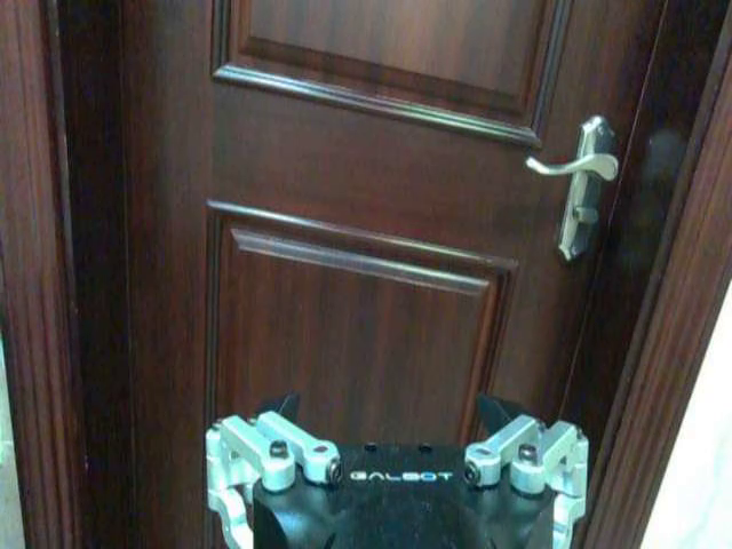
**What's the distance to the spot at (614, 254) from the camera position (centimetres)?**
Close to 50.6 centimetres.

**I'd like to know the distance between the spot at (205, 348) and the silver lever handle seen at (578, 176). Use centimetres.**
My estimate is 57.7 centimetres.

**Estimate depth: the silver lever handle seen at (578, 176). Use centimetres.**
Close to 50.4 centimetres.

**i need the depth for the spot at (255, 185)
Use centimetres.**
That's 52.2 centimetres.

